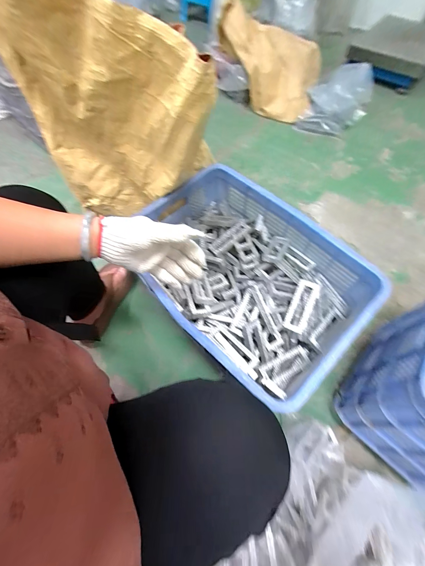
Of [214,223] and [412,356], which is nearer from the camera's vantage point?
[412,356]

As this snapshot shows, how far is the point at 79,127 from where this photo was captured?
1.692 feet

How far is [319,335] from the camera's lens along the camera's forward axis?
21.14 inches

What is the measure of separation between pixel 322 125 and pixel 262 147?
0.980 feet

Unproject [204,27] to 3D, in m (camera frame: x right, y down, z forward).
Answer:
(-0.060, -1.818, 1.703)

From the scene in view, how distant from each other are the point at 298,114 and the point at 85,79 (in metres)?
1.150

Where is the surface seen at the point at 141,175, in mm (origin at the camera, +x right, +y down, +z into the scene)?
(-174, -262, 584)

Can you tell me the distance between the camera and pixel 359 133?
1141mm

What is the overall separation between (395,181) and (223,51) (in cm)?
101.5

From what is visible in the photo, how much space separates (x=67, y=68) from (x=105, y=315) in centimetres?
57.0

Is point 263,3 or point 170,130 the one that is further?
point 263,3

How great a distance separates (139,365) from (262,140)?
3.664ft

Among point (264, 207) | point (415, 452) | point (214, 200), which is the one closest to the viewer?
point (415, 452)

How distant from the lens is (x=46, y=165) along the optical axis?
3.683ft

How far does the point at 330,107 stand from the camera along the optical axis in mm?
1162

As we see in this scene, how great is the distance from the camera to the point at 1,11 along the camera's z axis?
0.319m

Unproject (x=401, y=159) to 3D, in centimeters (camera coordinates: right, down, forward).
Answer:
(81.7, -53.4, 103.6)

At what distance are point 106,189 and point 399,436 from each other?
84.0 cm

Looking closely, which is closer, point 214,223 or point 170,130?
point 170,130

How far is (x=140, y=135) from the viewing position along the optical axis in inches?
19.27

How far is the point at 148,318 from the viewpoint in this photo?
0.741 metres

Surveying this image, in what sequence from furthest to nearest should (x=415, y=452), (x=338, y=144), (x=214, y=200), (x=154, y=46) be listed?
(x=338, y=144) → (x=214, y=200) → (x=415, y=452) → (x=154, y=46)

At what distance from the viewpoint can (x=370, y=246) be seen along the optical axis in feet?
2.827
